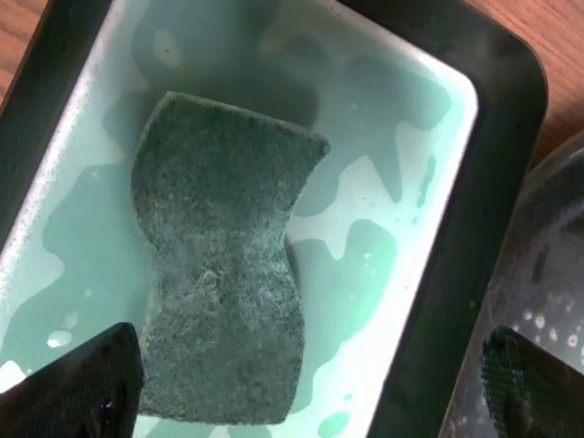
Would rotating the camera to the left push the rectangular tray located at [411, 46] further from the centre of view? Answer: yes
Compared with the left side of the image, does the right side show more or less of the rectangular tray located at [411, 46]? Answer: more
